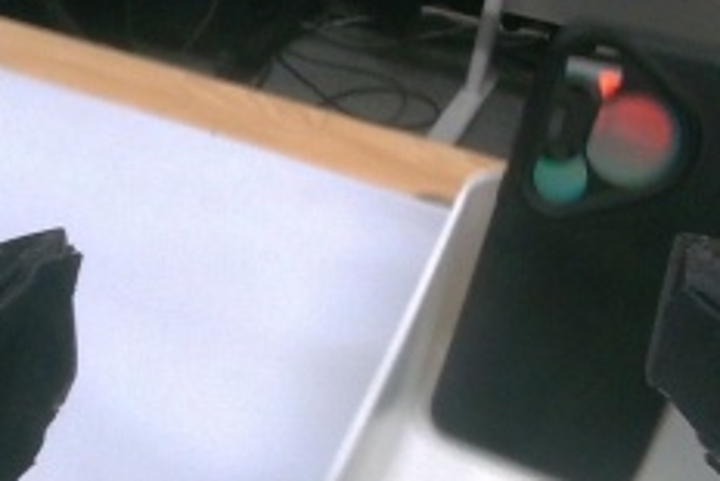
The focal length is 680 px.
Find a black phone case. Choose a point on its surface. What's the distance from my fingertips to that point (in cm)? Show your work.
Where the fingertips would meet: at (346, 267), depth ~ 11.2 cm
Black phone case: at (544, 395), depth ~ 25.1 cm
Ahead = object depth - fingertip depth = 25.1 - 11.2 = 13.9 cm
Right of the fingertips ~ 8.5 cm
Down from the fingertips ~ 5.6 cm
Straight-line distance = sqrt(ahead**2 + right**2 + down**2) = sqrt(13.9**2 + 8.5**2 + 5.6**2) = 17.2 cm
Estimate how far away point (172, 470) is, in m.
0.260
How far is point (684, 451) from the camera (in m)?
0.230
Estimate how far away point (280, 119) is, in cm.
50.0
